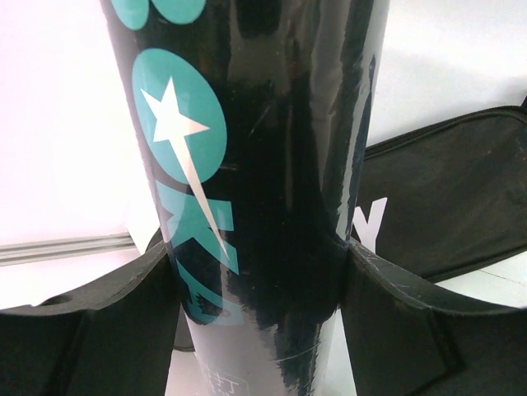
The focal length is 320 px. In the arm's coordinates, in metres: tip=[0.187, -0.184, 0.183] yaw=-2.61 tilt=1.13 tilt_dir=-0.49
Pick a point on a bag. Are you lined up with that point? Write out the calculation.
Bag: pixel (441, 208)
Spot straight below the gripper: (413, 221)
Error right in the image ~ 0.023 m
Error up in the image ~ 0.011 m
Image right, in the arm's axes = (cos(yaw), sin(yaw)) = (cos(-2.61), sin(-2.61)) = (-0.862, -0.507)
Image up, in the arm's axes = (-sin(yaw), cos(yaw)) = (0.507, -0.862)
Move = error right * image right + error up * image up = 0.023 * (-0.862, -0.507) + 0.011 * (0.507, -0.862) = (-0.014, -0.021) m
Target = tip + move = (0.187, -0.184) + (-0.014, -0.021) = (0.173, -0.205) m
Length of the move = sqrt((-0.014)**2 + (-0.021)**2) = 0.025 m
Lined up (within 0.02 m)? 0.025 >= 0.02, so no
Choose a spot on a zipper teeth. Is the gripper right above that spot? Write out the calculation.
Zipper teeth: pixel (506, 110)
Spot straight below the gripper: (413, 221)
Error right in the image ~ 0.062 m
Error up in the image ~ 0.075 m
Image right, in the arm's axes = (cos(yaw), sin(yaw)) = (cos(-2.61), sin(-2.61)) = (-0.862, -0.507)
Image up, in the arm's axes = (-sin(yaw), cos(yaw)) = (0.507, -0.862)
Move = error right * image right + error up * image up = 0.062 * (-0.862, -0.507) + 0.075 * (0.507, -0.862) = (-0.015, -0.096) m
Target = tip + move = (0.187, -0.184) + (-0.015, -0.096) = (0.172, -0.280) m
Length of the move = sqrt((-0.015)**2 + (-0.096)**2) = 0.097 m
Lined up (within 0.02 m)? 0.097 >= 0.02, so no
